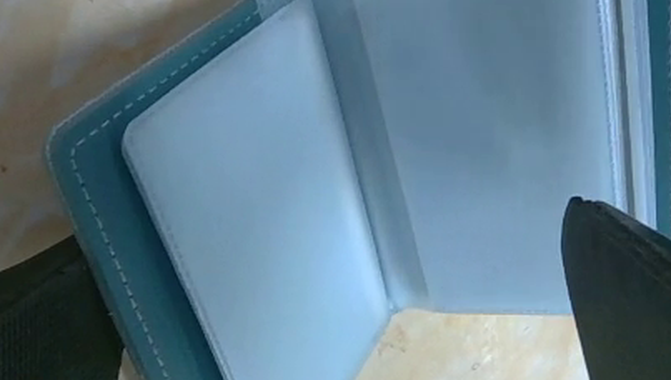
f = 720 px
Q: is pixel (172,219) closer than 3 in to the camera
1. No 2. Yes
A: 1. No
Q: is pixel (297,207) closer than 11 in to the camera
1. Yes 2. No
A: 1. Yes
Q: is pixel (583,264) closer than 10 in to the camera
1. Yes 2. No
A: 1. Yes
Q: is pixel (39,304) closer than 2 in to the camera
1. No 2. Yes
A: 1. No
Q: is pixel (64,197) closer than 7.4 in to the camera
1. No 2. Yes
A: 2. Yes
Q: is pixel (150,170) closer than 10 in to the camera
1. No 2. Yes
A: 2. Yes
